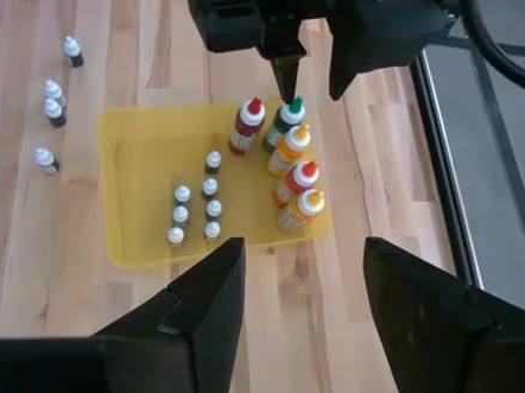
jaw tips to the yellow tray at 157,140 forward along the tool axis ... 0.413 metres.
L/R of the small white-capped bottle at 46,160 w.r.t. gripper ... Left.
the yellow tray left or right of hand ... Left.
gripper approach distance the small white-capped bottle at 46,160 ... 0.330 metres.
